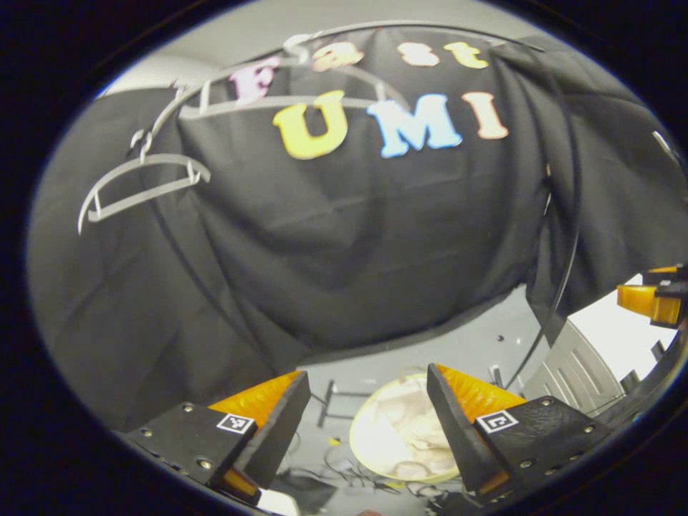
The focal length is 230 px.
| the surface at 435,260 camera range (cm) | 104 |
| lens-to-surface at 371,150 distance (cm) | 87 |
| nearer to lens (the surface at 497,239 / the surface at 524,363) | surface at 524,363 |
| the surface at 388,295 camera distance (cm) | 111 |
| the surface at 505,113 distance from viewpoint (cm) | 72 |
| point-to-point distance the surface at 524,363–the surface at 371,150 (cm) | 105 |
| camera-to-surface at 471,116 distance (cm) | 76 |
